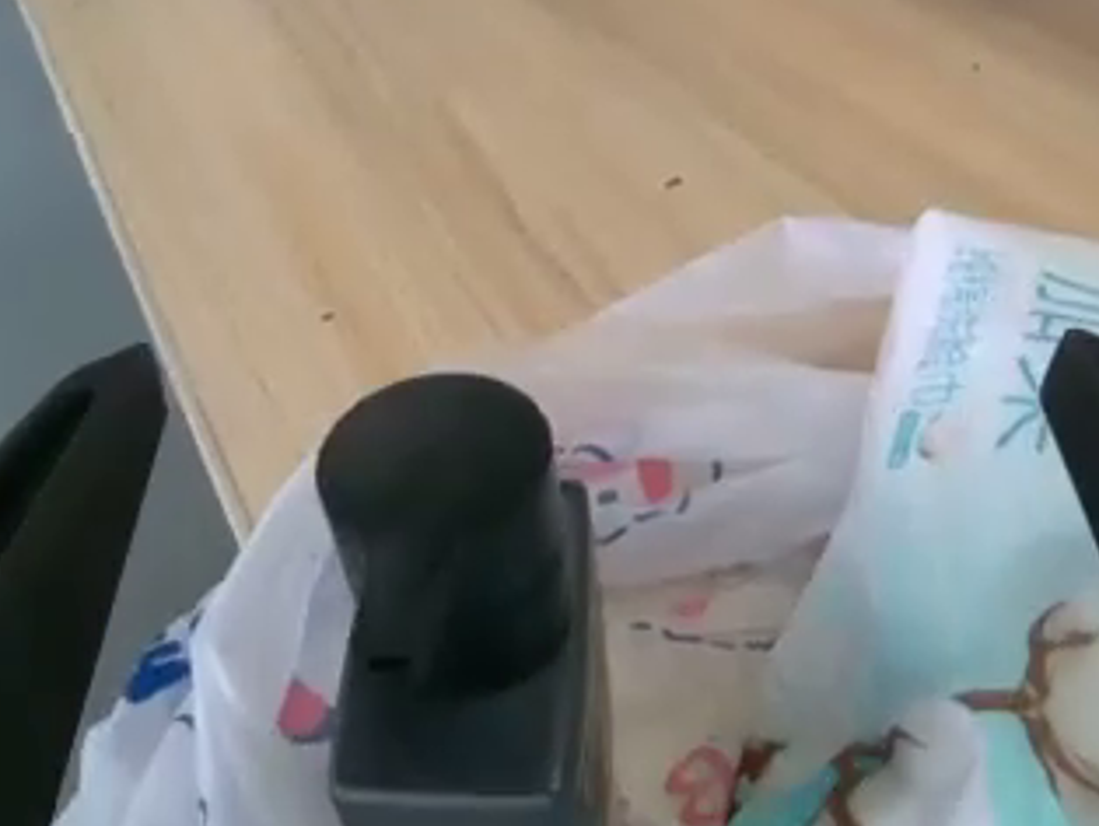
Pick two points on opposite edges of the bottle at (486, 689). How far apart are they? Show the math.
Actual size ≈ 3.2 cm
Edge pixels: (340, 696), (602, 685)
Size in pixels = sqrt((602 - 340)^2 + (696 - 685)^2) = 262 px
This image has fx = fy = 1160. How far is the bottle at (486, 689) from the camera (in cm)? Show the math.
Distance = focal length * actual size / size in pixels = 1160 * 3.2 / 262 = 14.2 cm
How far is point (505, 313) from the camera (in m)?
0.381
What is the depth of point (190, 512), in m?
1.528
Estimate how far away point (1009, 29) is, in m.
0.496
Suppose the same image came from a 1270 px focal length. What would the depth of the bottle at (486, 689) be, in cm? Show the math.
Distance = focal length * actual size / size in pixels = 1270 * 3.2 / 262 = 15.5 cm
